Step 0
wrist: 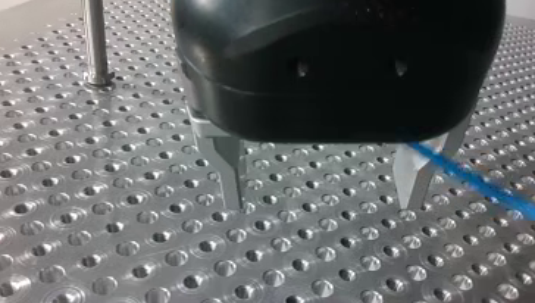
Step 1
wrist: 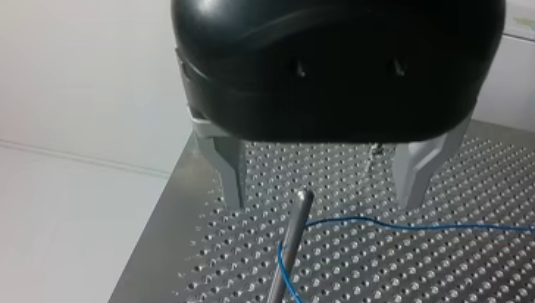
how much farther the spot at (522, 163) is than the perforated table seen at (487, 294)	22 centimeters.
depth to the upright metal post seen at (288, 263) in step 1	31 centimeters.
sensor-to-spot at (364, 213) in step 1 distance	51 centimeters.
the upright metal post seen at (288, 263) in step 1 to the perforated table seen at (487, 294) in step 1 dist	25 centimeters.
